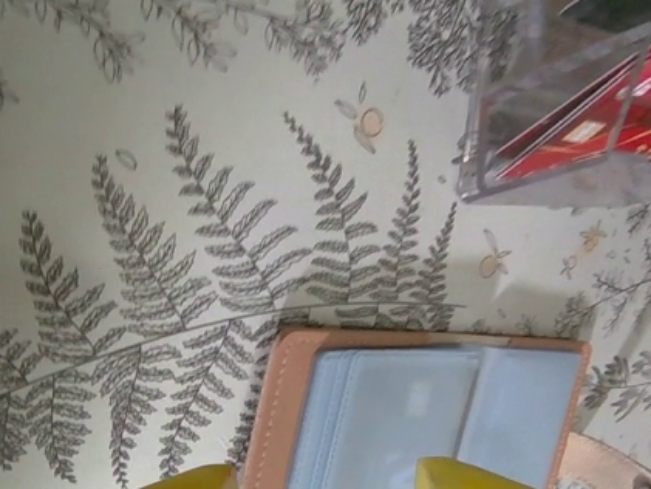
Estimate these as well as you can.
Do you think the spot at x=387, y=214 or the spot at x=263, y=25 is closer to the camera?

spot at x=263, y=25

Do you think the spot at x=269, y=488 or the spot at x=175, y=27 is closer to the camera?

spot at x=175, y=27

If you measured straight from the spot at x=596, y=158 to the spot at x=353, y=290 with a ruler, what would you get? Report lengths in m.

0.089

